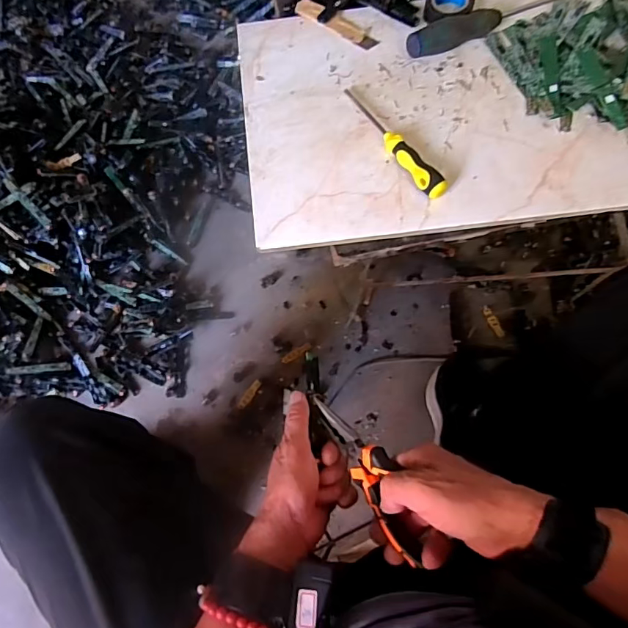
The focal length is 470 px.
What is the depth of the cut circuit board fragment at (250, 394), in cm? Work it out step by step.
Edge pixels: (261, 381), (237, 408)
Real span across the view ≈ 6.8 cm
Apparent span = √((261 - 237)² + (408 - 381)²) = 36 px
Distance from the camera = focal length · real span / apparent span = 470 · 6.8 / 36 = 88.8 cm
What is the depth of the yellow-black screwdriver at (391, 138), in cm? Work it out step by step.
Edge pixels: (344, 92), (446, 190)
Real span across the view ≈ 14.6 cm
Apparent span = √((446 - 344)² + (190 - 92)²) = 141 px
Distance from the camera = focal length · real span / apparent span = 470 · 14.6 / 141 = 48.7 cm
